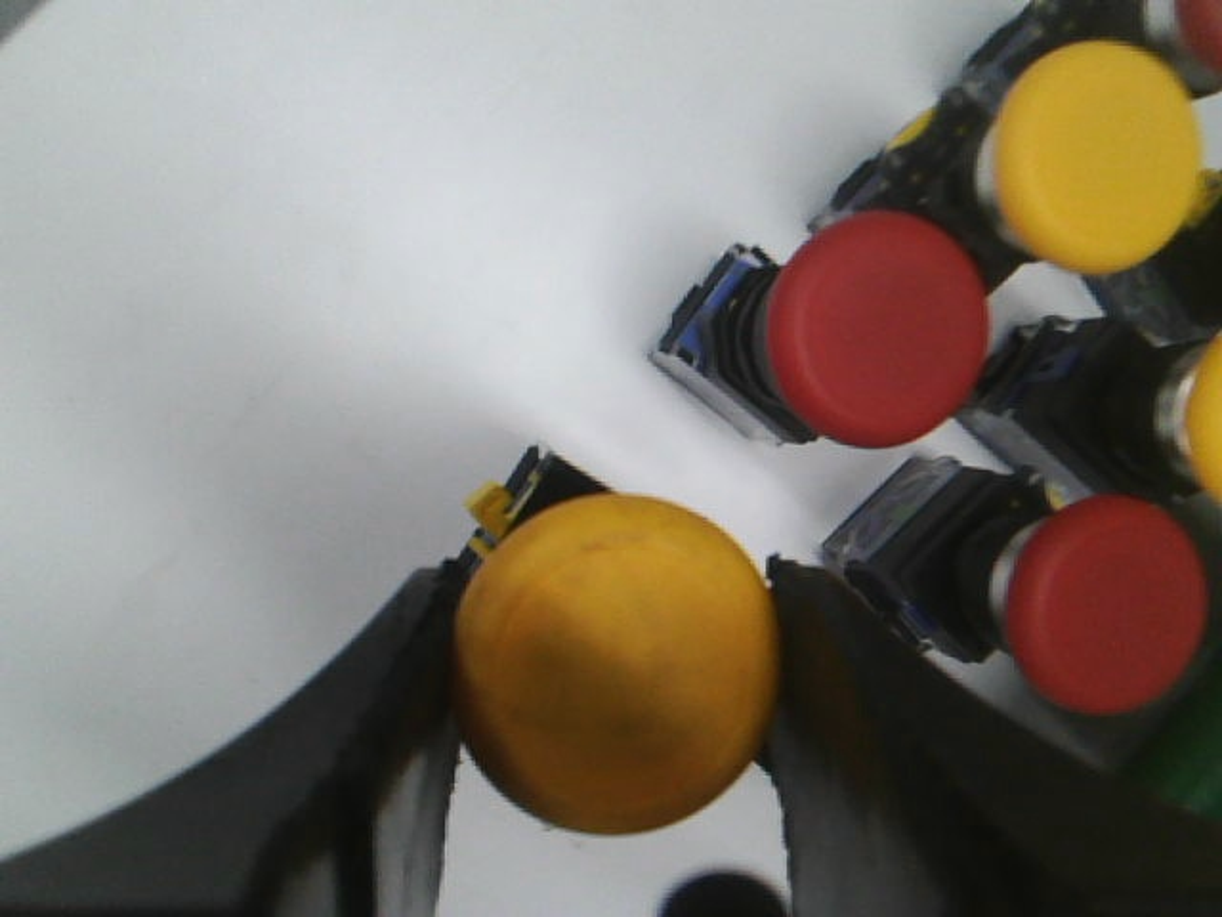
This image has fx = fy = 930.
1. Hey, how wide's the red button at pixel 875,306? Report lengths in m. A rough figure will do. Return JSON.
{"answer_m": 0.04}
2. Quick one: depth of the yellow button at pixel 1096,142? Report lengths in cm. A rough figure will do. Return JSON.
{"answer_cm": 16}
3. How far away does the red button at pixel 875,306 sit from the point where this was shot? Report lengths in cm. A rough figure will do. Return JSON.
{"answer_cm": 15}
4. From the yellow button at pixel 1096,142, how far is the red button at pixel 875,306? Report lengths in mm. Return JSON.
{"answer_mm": 48}
